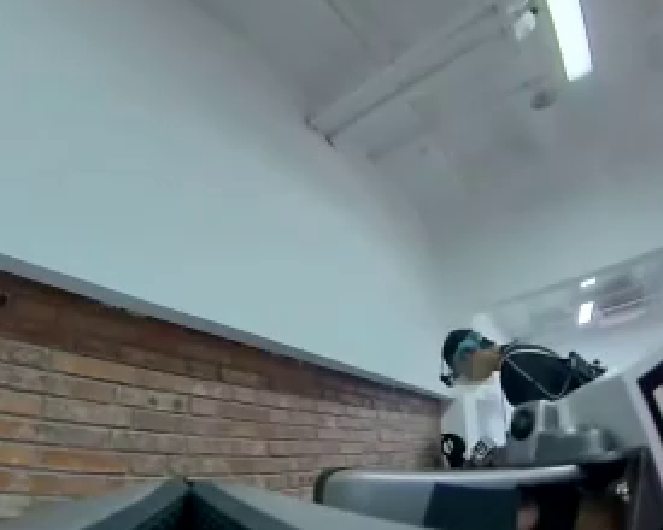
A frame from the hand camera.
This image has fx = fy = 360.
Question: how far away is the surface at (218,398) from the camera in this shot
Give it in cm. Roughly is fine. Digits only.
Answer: 108

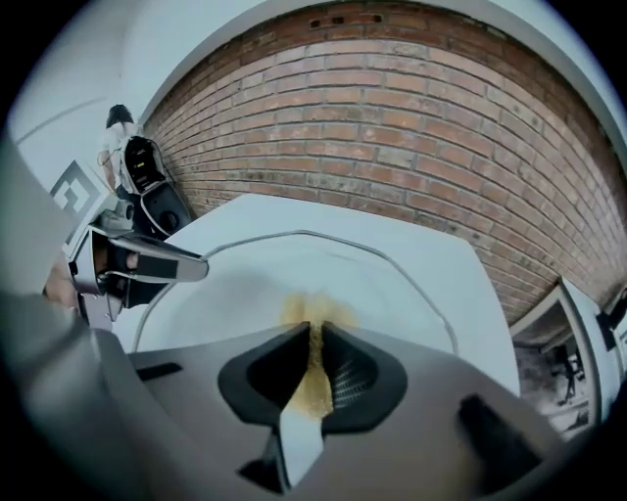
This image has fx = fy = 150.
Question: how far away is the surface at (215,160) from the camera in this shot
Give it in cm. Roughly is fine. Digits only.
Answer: 68

